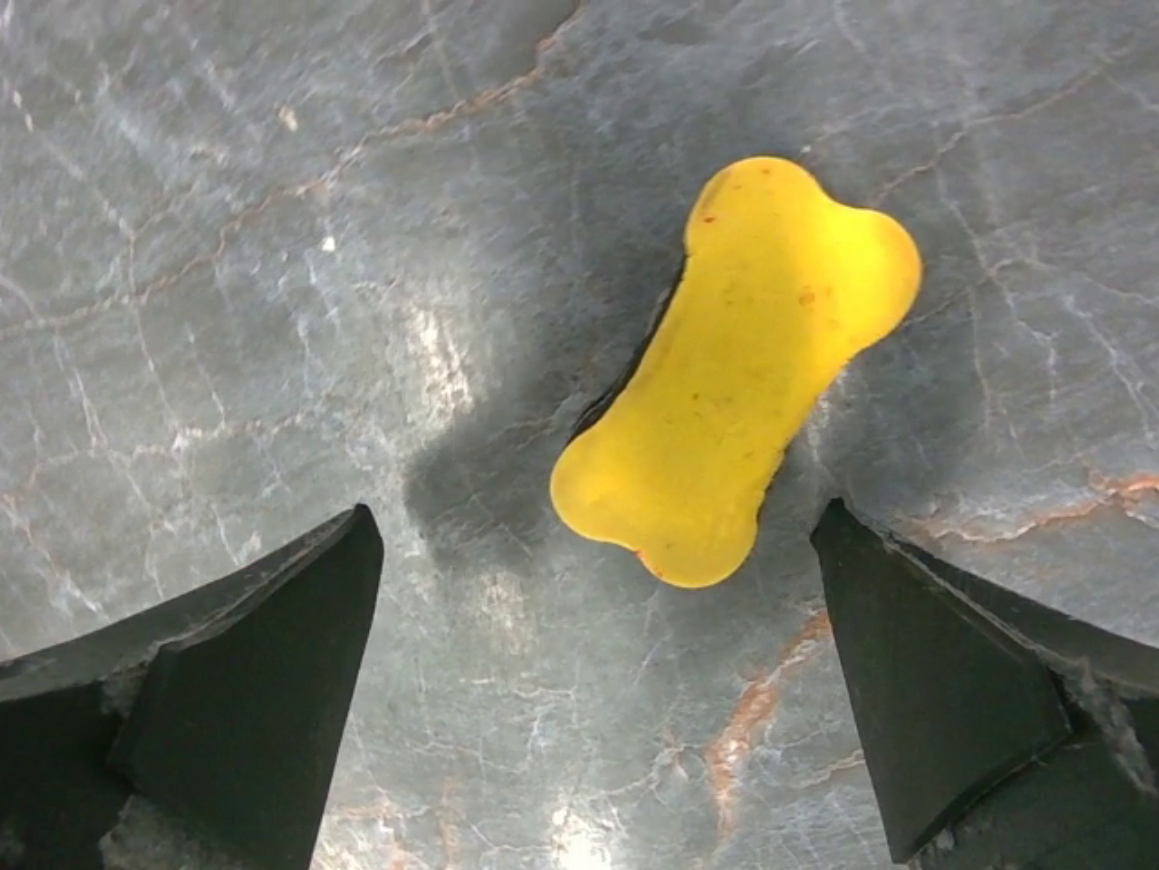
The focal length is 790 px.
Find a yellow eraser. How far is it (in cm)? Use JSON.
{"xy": [801, 272], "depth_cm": 12.3}
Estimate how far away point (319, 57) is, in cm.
14.4
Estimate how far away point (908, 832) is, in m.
0.11
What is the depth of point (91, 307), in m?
0.16
